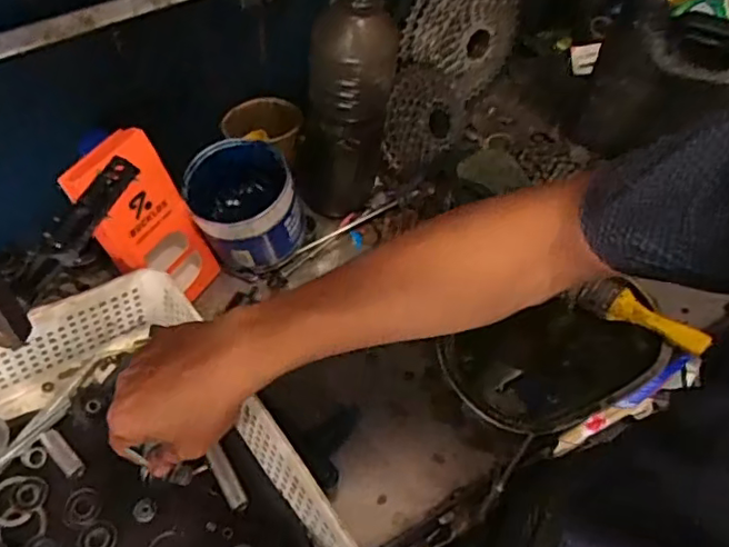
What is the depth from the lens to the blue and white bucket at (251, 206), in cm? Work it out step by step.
Edge pixels: (215, 143), (277, 266)
Actual size across the line of sight ≈ 13.6 cm
Size in the image = √((277 - 215)² + (266 - 143)²) = 138 px
Focal length ≈ 640 px
Depth = focal length × actual size / size in the image = 640 × 13.6 / 138 = 63.1 cm
